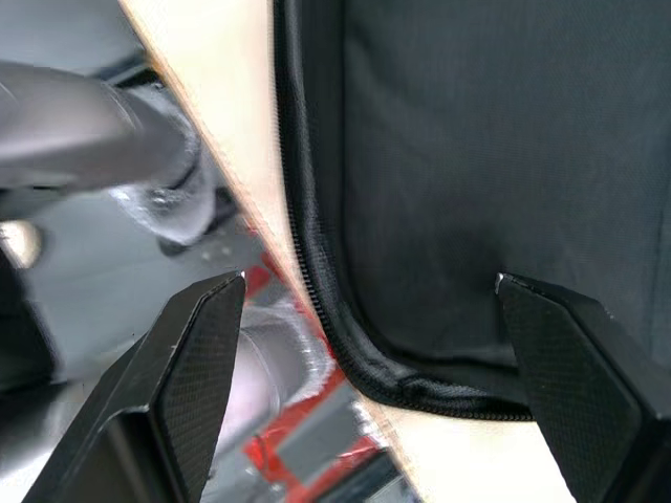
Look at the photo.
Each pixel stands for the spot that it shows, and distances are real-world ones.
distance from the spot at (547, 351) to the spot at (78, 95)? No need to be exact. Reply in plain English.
The distance of the spot at (547, 351) from the spot at (78, 95) is about 38 cm.
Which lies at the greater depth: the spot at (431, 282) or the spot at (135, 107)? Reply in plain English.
Comparing how far the spot at (431, 282) and the spot at (135, 107) are from the camera, the farther is the spot at (135, 107).
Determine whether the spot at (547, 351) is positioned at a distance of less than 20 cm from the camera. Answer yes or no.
yes
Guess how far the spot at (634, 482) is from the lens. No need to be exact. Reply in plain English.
From the viewpoint of this photo, the spot at (634, 482) is 6 cm away.
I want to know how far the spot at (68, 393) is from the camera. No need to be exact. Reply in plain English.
The distance between the lens and the spot at (68, 393) is 26 cm.
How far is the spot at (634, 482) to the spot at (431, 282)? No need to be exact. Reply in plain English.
The estimated distance from the spot at (431, 282) to the spot at (634, 482) is 6 cm.
